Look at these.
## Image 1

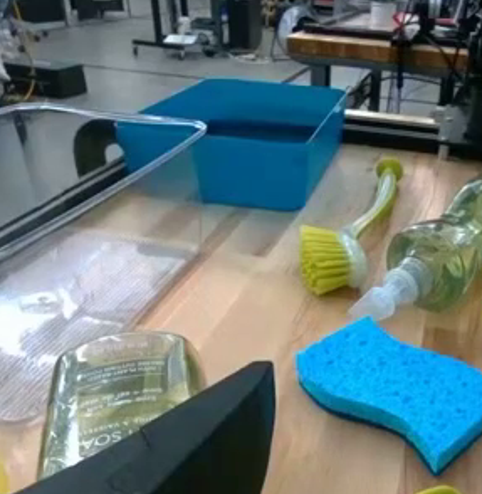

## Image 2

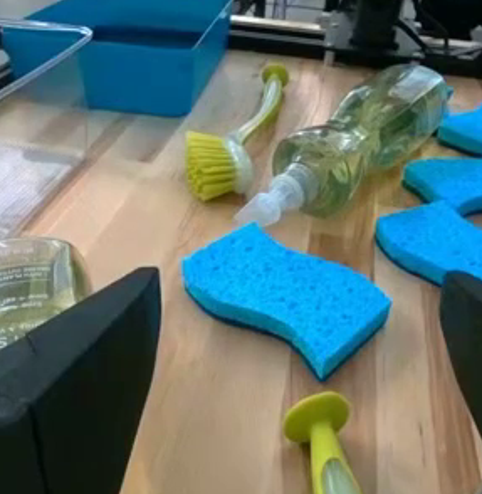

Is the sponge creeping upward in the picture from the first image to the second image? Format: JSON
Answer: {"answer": "yes"}
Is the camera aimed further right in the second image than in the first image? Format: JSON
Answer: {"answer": "yes"}
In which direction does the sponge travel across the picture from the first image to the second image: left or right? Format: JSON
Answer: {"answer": "left"}
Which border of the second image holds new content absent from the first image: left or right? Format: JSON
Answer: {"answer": "right"}
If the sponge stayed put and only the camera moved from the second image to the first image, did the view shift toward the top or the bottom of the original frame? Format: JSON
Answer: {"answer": "the top"}
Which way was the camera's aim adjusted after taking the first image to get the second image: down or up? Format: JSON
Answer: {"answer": "down"}
